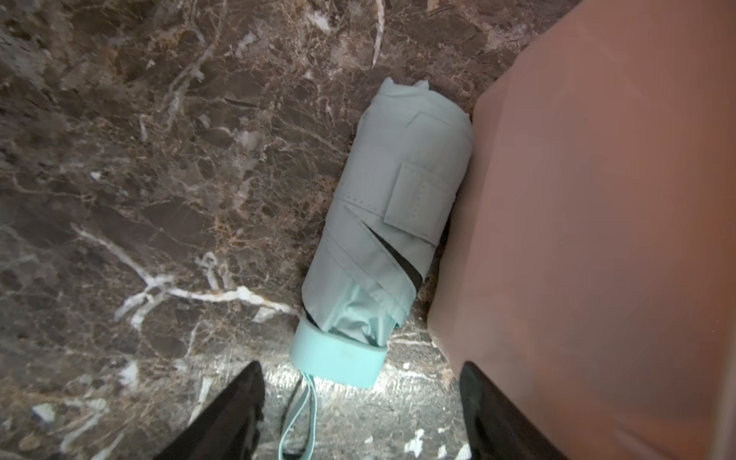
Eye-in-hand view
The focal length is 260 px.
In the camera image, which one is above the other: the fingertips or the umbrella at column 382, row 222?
The umbrella at column 382, row 222 appears above the fingertips in the camera image.

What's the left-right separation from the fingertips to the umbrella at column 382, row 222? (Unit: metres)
Best guess: 0.012m right.

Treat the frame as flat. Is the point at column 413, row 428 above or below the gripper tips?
The point at column 413, row 428 appears below the gripper tips in the frame.

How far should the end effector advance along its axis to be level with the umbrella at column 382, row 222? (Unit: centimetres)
The umbrella at column 382, row 222 is 5.6cm ahead.

